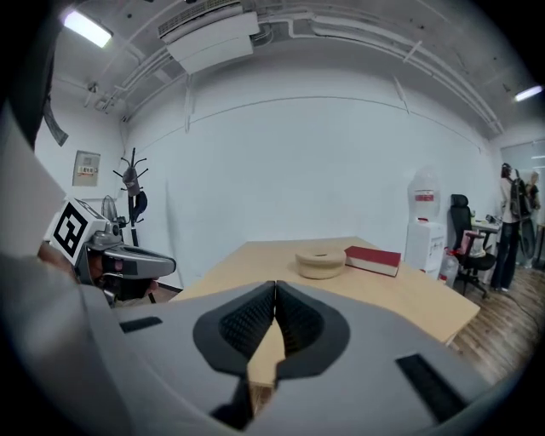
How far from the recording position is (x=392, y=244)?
1.001 meters

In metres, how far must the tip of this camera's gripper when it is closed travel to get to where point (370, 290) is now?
0.468

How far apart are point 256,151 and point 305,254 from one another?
1.023 m

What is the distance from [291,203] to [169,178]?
1.509 metres

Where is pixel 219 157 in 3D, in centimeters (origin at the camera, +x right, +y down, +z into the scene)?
(-56.2, -62.0, 117.9)

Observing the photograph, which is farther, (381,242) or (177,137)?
(177,137)

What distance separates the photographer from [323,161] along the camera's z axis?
41.09 inches

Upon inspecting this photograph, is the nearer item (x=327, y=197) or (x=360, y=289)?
(x=360, y=289)

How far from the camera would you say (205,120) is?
1.167 metres

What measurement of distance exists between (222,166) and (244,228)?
0.660 meters

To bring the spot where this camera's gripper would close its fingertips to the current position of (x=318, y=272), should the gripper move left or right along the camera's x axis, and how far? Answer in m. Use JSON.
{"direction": "right", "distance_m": 0.186}

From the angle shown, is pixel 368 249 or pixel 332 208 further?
pixel 332 208

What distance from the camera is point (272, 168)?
1.114m

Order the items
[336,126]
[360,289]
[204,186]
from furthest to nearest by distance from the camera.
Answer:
[204,186] → [336,126] → [360,289]

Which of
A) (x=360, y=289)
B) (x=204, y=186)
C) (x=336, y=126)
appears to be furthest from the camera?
(x=204, y=186)

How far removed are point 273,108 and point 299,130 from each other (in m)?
0.370

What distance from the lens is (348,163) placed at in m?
1.011

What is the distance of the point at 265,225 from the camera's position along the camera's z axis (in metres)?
1.172

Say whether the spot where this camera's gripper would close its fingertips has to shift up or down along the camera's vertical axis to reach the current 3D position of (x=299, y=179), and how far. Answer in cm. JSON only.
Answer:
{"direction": "up", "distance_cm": 40.1}

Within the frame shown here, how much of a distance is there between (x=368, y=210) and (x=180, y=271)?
2266 millimetres

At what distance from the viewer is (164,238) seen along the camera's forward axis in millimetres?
1398

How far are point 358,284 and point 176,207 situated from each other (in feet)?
5.857

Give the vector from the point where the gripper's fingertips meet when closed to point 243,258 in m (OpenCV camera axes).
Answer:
(-0.186, 0.197, 0.674)

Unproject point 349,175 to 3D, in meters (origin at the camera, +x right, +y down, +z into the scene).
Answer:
(0.667, -0.383, 1.020)

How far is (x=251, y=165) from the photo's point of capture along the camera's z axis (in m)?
1.139

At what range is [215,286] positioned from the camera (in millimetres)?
471

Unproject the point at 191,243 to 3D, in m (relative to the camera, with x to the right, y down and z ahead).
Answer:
(-0.966, 0.291, 1.327)
